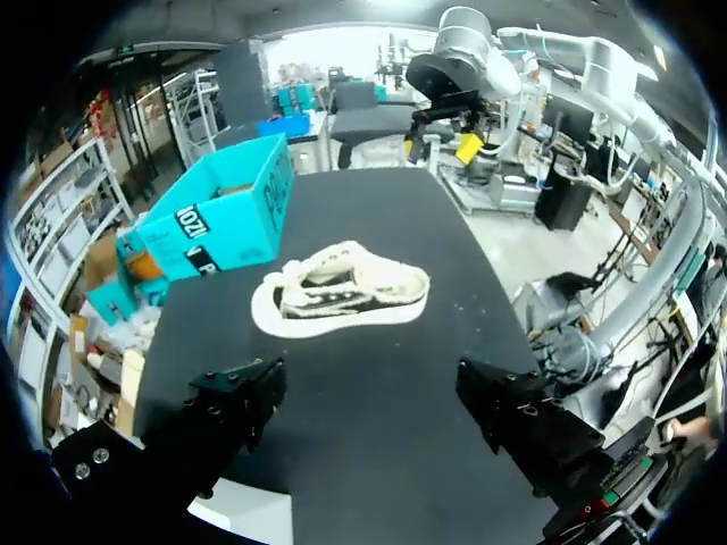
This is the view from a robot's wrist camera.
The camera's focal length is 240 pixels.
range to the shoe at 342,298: 11.2 in
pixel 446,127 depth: 47.3 in
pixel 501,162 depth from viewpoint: 63.6 in
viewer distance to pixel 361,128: 44.4 in
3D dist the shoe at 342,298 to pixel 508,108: 84.5 in
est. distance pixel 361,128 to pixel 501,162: 49.0 in
